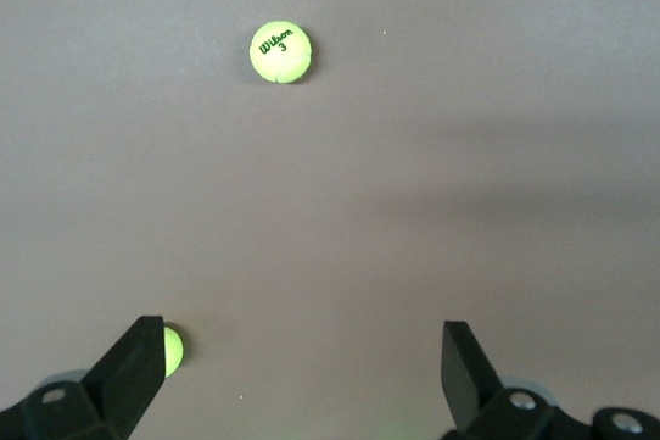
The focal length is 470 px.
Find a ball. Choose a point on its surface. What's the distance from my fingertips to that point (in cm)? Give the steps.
Where the fingertips would meet: pixel (304, 347), depth: about 16.4 cm
Ball: pixel (279, 53), depth: about 50.7 cm
Ahead = object depth - fingertip depth = 50.7 - 16.4 = 34.3 cm
Right of the fingertips: about -4.8 cm
Down from the fingertips: about -18.6 cm
Straight-line distance = sqrt(ahead^2 + right^2 + down^2) = sqrt(34.3^2 + (-4.8)^2 + (-18.6)^2) = 39.3 cm
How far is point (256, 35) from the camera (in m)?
0.52
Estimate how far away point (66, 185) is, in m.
0.61
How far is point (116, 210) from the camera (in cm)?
61.2
